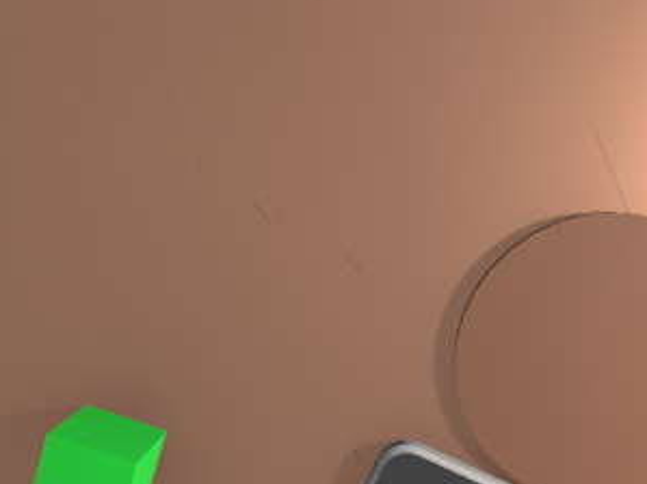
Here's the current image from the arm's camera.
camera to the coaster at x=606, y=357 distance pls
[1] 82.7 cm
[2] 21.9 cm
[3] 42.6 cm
2
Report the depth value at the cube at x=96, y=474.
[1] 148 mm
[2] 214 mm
2
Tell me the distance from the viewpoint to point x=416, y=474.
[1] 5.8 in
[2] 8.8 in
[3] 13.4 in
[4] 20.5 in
2
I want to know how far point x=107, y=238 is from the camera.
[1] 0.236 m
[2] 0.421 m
1
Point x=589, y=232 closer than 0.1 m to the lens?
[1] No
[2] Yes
1
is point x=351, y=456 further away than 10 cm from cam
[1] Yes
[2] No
1
